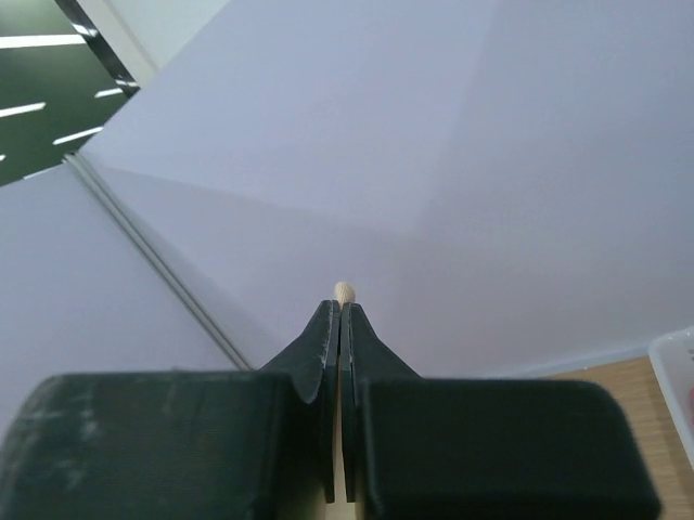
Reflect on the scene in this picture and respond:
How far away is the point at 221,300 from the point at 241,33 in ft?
2.148

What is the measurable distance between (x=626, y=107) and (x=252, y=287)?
2.783ft

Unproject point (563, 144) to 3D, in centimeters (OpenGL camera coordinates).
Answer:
(34.9, 18.7, -68.6)

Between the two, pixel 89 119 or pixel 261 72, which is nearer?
pixel 261 72

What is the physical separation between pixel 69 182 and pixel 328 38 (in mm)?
741

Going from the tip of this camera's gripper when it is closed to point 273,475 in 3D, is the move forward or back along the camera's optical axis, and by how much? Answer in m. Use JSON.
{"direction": "back", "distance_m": 0.110}

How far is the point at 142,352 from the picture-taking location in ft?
3.327

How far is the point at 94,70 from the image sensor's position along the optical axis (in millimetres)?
3031

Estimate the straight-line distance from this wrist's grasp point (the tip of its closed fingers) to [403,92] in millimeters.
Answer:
659

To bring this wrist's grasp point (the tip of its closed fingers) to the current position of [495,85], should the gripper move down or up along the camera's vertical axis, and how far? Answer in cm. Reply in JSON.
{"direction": "up", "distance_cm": 29.8}

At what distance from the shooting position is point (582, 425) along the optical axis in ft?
0.106

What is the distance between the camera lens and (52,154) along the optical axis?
3240mm

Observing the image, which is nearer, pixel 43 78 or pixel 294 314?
pixel 294 314

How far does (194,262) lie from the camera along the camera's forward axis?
1092mm

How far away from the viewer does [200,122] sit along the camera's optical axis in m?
0.877

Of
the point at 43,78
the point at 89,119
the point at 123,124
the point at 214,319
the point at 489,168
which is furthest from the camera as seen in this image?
the point at 89,119

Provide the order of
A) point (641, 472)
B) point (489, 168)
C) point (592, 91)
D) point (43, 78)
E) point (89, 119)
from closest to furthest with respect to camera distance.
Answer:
point (641, 472)
point (592, 91)
point (489, 168)
point (43, 78)
point (89, 119)

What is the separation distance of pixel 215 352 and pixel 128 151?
562mm

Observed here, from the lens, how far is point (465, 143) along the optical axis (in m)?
0.735

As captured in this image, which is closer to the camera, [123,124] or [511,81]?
[511,81]

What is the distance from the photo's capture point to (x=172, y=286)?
1132 millimetres

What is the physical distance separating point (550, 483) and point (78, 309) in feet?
3.619

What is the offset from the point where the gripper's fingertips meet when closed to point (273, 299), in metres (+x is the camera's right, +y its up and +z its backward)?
(-0.185, -0.082, -0.917)

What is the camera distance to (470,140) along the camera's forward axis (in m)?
0.730

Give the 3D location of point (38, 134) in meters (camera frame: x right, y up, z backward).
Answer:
(-2.255, 0.907, -3.053)

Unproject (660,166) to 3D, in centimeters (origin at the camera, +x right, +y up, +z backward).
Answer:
(48.8, 14.6, -65.6)

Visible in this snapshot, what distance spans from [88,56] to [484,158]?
3.239 meters
